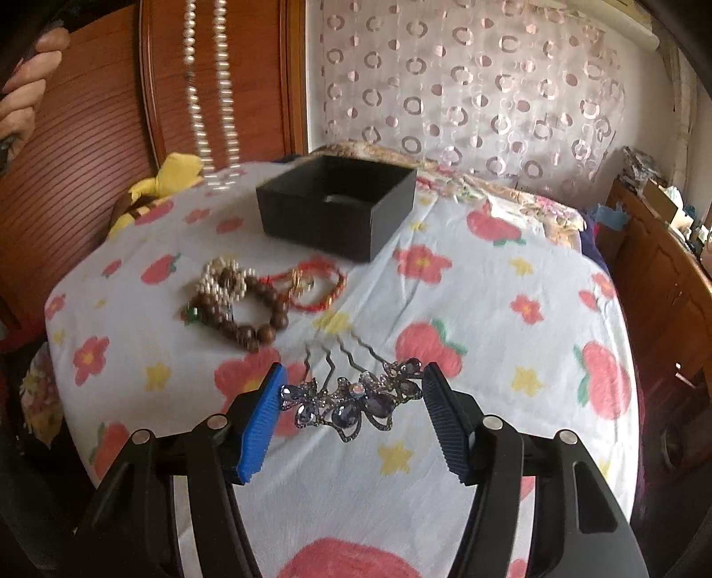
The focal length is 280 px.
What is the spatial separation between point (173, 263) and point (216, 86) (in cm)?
92.7

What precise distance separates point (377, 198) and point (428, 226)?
0.227ft

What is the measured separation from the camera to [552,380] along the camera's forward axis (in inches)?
6.17

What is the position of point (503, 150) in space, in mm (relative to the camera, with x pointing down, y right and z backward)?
(-987, 1036, -1557)

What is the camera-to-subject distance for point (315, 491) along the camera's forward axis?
0.112 meters

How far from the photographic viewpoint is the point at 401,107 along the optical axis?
1676 millimetres

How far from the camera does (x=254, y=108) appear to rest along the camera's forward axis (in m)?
0.943

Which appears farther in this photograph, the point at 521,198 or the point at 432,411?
the point at 521,198

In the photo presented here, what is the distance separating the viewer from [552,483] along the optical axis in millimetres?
46

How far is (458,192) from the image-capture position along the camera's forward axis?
102.4 cm

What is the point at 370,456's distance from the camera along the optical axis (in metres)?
0.128

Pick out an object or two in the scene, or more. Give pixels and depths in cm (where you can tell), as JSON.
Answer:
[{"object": "jewelled hair comb", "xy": [352, 403], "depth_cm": 11.0}, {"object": "black box", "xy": [334, 205], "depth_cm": 21.7}, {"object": "bedspread", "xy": [490, 312], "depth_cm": 20.7}, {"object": "pearl necklace", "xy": [225, 87]}]

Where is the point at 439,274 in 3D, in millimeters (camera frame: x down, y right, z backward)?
(-13, 75, -238)

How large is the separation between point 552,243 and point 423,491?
0.337 metres

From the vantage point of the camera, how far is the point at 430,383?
10.3cm

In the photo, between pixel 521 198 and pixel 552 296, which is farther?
pixel 521 198

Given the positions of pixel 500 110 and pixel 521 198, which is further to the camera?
pixel 500 110

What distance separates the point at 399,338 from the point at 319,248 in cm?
11.9
